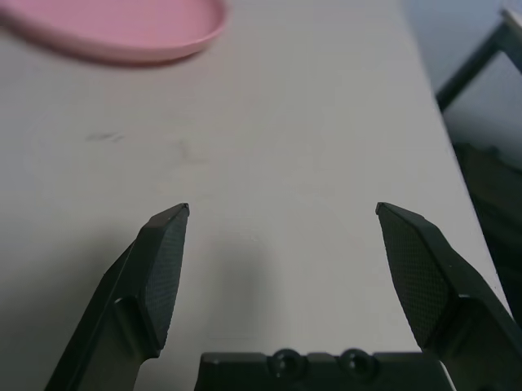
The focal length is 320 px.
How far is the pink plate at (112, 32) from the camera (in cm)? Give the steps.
Physical span ≈ 15.0 cm
Edges: (19, 32), (219, 32)
Span in the image = 219 - 19 = 200 px
Depth = focal length × physical span / span in the image = 320 × 15.0 / 200 = 24.0 cm
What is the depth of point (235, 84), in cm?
27.0
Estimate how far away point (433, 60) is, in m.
1.035
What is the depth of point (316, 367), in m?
0.061
